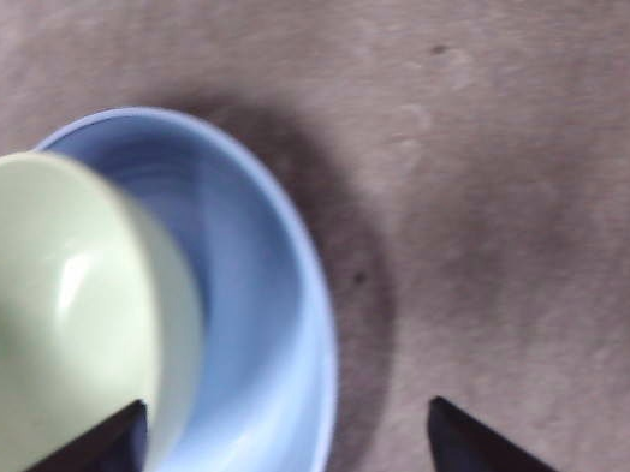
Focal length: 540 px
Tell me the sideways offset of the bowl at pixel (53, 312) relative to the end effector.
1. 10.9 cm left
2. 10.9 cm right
1
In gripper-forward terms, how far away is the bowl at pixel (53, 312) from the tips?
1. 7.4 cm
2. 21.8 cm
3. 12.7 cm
3
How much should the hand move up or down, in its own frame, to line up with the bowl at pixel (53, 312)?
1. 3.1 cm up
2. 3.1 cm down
2
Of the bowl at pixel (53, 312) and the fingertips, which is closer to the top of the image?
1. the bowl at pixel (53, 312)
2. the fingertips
1
